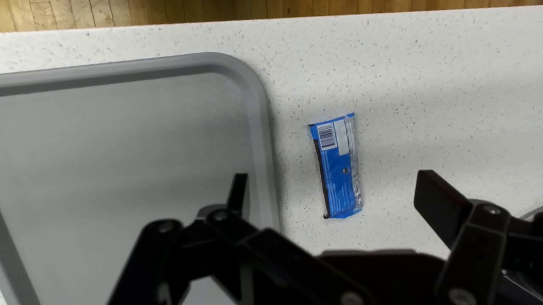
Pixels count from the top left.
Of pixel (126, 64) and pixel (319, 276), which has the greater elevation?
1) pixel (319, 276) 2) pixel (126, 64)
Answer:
1) pixel (319, 276)
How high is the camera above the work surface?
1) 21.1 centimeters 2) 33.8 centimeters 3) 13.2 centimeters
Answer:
2) 33.8 centimeters
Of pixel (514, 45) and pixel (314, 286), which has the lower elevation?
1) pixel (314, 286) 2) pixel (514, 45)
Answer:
2) pixel (514, 45)
